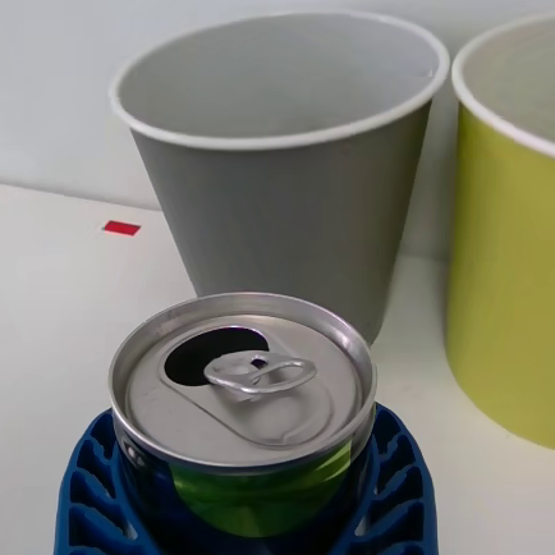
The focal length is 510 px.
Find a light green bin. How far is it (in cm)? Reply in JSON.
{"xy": [504, 266], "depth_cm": 26.7}
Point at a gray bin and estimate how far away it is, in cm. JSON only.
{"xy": [287, 202], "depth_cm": 26.6}
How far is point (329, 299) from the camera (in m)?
0.34
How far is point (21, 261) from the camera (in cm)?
56.4
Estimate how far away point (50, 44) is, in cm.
51.2
